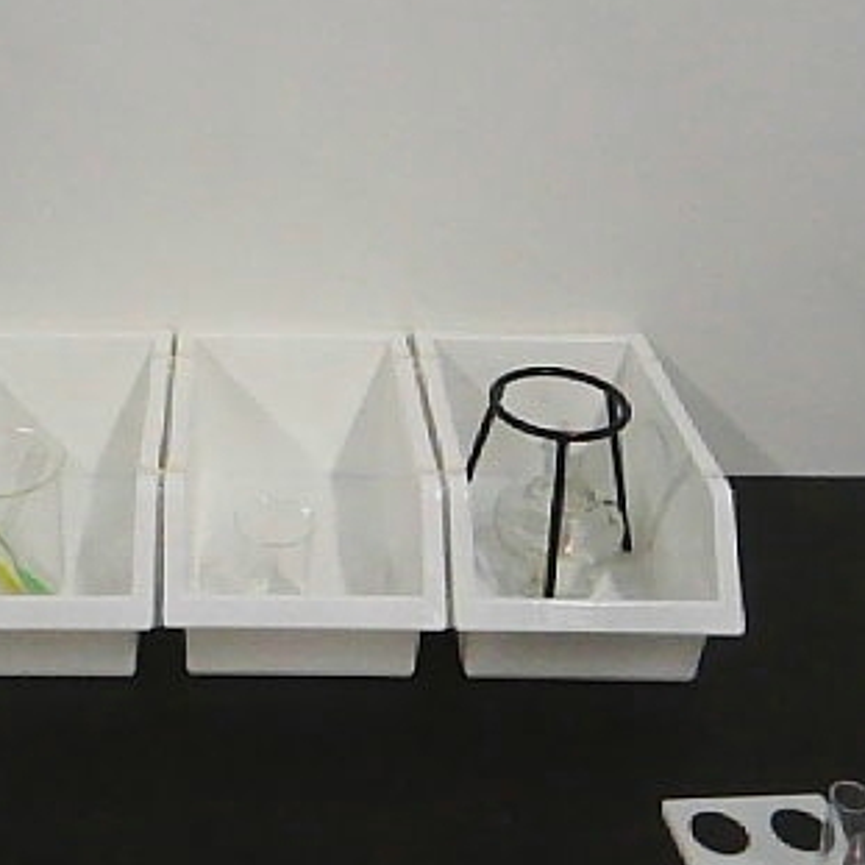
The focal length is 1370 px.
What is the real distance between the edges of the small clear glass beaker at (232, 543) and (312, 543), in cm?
5.4
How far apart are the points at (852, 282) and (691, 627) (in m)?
0.304
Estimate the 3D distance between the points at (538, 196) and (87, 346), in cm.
31.1
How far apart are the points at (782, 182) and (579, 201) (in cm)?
13.3
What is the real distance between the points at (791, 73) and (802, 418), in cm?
24.9
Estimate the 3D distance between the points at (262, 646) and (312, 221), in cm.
27.9
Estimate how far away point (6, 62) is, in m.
0.845
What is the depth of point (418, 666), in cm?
76.8
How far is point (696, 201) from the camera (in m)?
0.885
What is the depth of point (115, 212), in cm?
88.9
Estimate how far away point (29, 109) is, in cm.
85.8
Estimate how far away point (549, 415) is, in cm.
92.2
